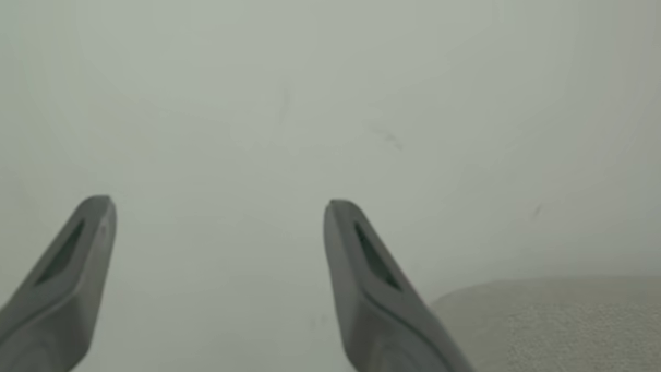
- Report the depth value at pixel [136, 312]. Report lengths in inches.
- 25.5 inches
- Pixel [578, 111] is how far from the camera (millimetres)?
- 582 millimetres
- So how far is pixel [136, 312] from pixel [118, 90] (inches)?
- 11.3 inches
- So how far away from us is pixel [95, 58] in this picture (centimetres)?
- 53.0 centimetres
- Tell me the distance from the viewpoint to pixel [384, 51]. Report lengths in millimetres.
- 549 millimetres
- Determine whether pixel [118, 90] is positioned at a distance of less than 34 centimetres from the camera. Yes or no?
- no
